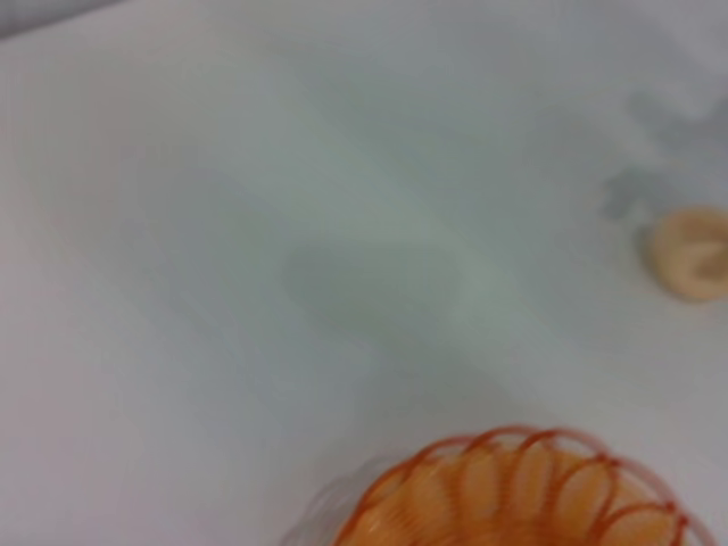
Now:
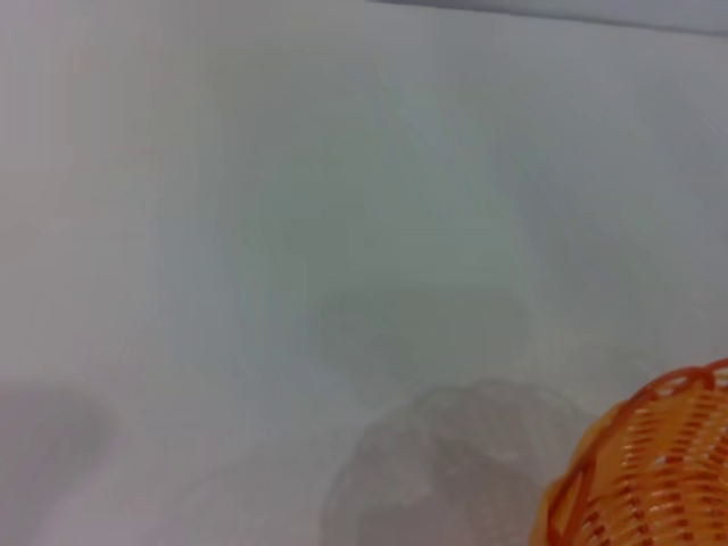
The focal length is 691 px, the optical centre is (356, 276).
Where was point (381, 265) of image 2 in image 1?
[238, 198]
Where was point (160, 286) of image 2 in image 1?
[74, 278]
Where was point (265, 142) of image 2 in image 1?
[109, 143]
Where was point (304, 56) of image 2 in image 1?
[111, 62]
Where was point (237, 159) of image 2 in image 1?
[92, 165]
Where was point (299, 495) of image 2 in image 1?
[237, 375]
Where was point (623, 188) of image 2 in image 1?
[414, 62]
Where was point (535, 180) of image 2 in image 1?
[338, 85]
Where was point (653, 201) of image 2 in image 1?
[442, 63]
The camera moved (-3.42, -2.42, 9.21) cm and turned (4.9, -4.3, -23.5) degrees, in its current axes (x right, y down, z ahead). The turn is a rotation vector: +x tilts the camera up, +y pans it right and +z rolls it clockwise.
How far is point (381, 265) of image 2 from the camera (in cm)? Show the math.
In image 1: (238, 198)
Lens distortion: small
Without the rotation = (238, 198) rotated by (-4.9, 4.3, 23.5) degrees = (318, 227)
Disparity in x = 318 - 381 = -63 px
Pixels from centre = 318 - 356 = -38 px
Depth = (focal length * move right - pixels from centre * move ahead) / disparity = (691 * (-3.42) - (-38) * 9.21) / (-63) = (-2363.22 - (-349.98)) / (-63) = -2013.24 / (-63) = 32.0 cm
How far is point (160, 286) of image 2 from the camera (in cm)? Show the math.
In image 1: (74, 278)
Lens distortion: small
Without the rotation = (74, 278) rotated by (-4.9, 4.3, 23.5) degrees = (142, 236)
Disparity in y = 236 - 286 = -50 px
Pixels from centre = 236 - 276 = -40 px
Depth = (focal length * move down - pixels from centre * move ahead) / disparity = (691 * (-2.42) - (-40) * 9.21) / (-50) = (-1672.22 - (-368.4)) / (-50) = -1303.82 / (-50) = 26.1 cm
